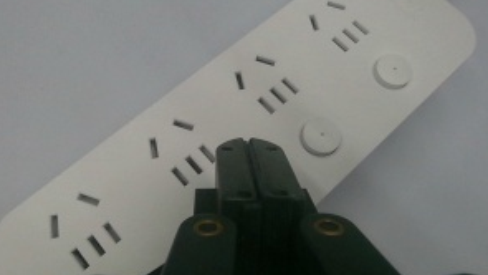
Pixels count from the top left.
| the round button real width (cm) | 1.5 |
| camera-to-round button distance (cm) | 12.9 |
